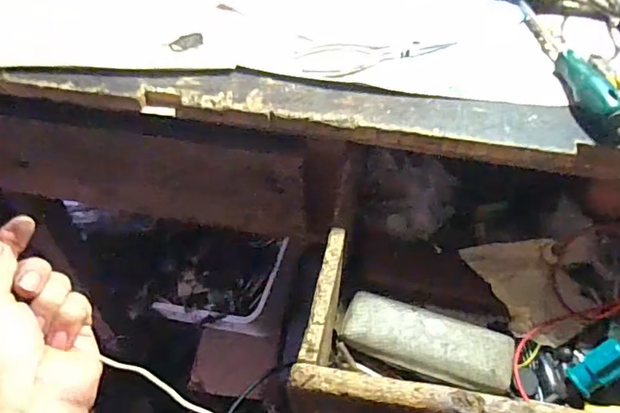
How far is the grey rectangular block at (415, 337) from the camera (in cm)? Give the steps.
Edges: (341, 319), (512, 372)
Physical size ~ 15.9 cm
Apparent size = sqrt((512 - 341)**2 + (372 - 319)**2) = 179 px
Focal length ~ 530 px
Depth = focal length * physical size / apparent size = 530 * 15.9 / 179 = 47.1 cm
